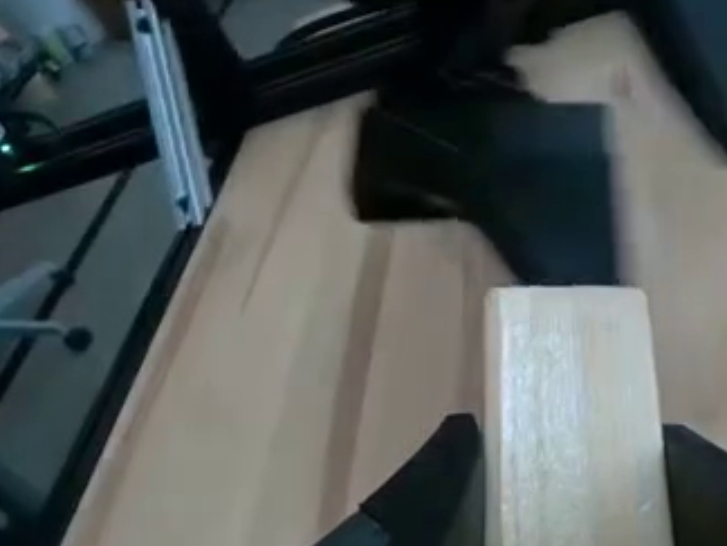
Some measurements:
* **distance camera to the long tan block at pixel column 575, row 490 (cm):** 8.9
* **the surface at column 712, row 102–the long tan block at pixel column 575, row 490 distance (cm):** 5.3
* **nearer the camera, the surface at column 39, row 335 or the surface at column 382, row 441:** surface at column 382, row 441
* **camera range to the surface at column 678, row 270 (cm):** 28.3
* **the surface at column 712, row 102 or the surface at column 16, row 183 nearer camera:** surface at column 712, row 102
* **the surface at column 355, row 52 observed depth (cm):** 55.5
* **estimated depth of the surface at column 319, row 414 (cm):** 32.4
